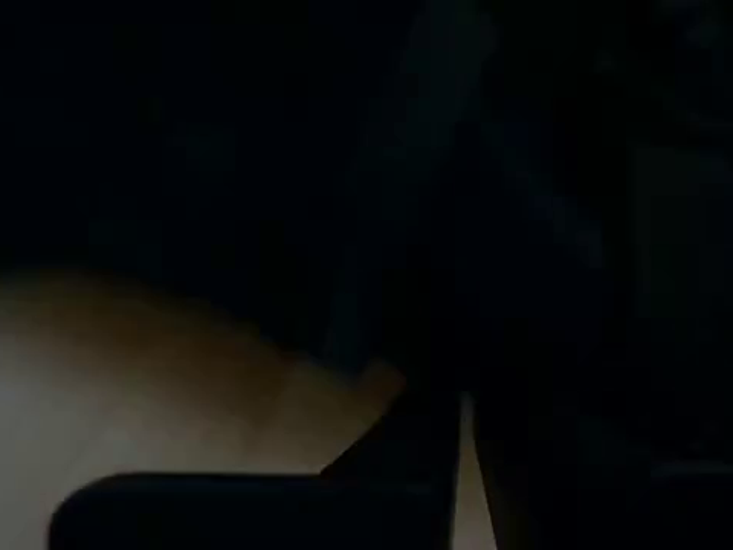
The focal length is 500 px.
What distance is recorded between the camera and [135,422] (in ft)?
0.445

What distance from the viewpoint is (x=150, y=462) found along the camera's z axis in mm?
136

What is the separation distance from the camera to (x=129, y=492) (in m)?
0.037

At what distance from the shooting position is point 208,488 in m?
0.036

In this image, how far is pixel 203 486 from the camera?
0.036 m

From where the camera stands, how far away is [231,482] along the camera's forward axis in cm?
3.7

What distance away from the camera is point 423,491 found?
34 mm
